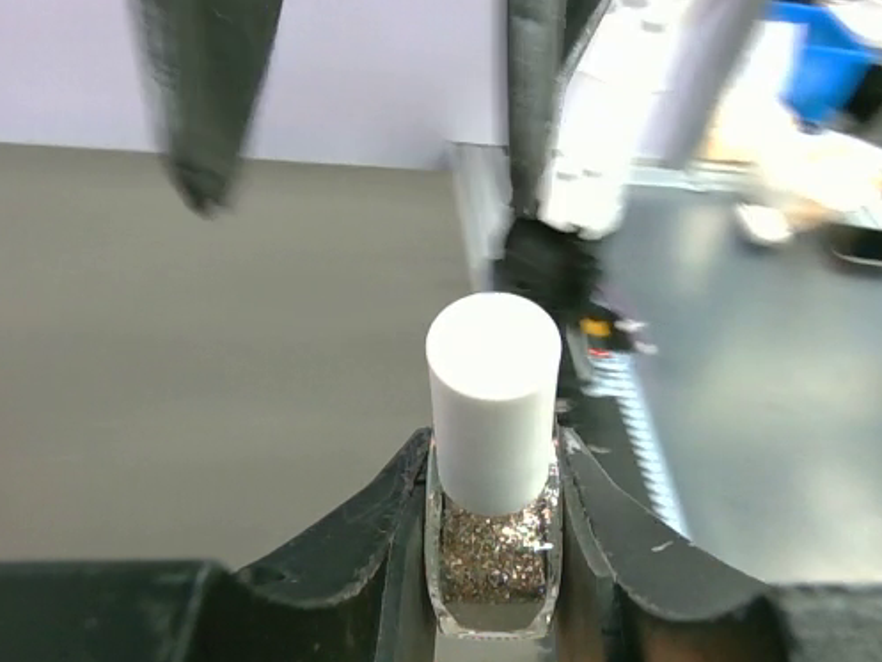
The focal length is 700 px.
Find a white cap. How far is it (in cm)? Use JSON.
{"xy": [494, 341], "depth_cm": 8.2}
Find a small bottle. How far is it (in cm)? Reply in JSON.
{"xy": [494, 519], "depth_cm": 9.9}
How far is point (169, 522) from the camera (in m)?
0.473
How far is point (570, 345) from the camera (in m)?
0.622
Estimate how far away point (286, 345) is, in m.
0.594
